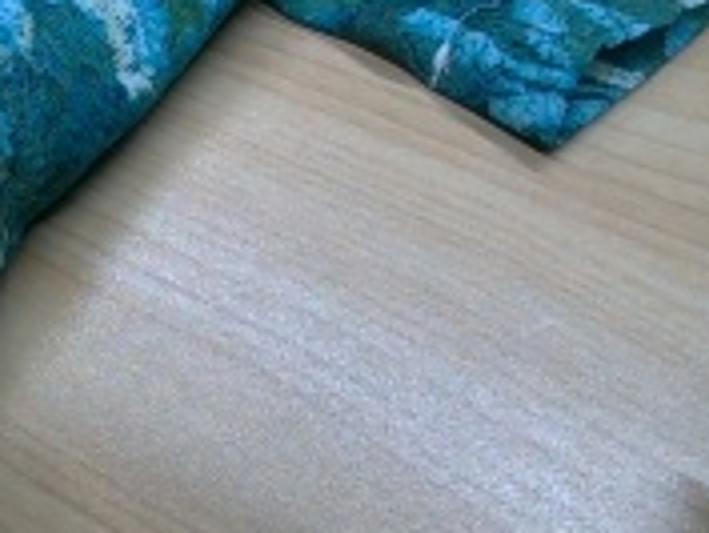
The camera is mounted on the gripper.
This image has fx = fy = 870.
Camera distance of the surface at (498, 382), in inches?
4.2 inches.

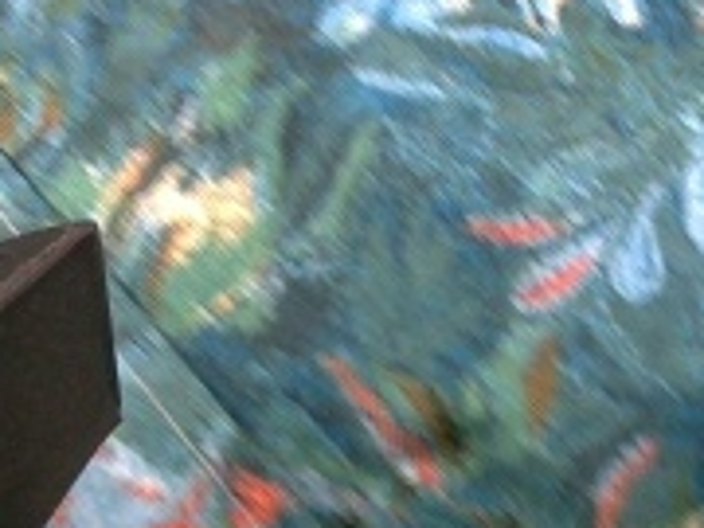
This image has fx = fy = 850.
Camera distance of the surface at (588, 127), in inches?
5.3 inches.

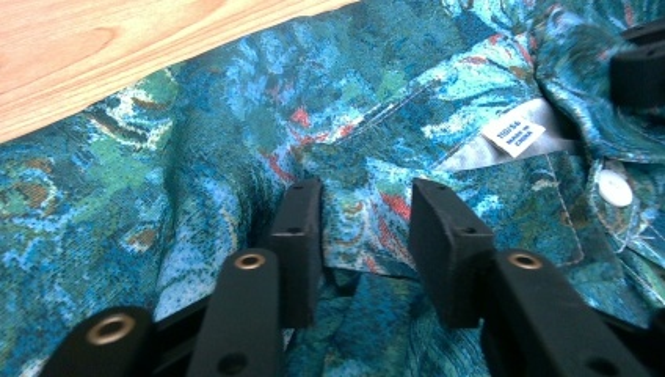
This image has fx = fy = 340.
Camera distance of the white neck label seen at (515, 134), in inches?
4.4 inches.

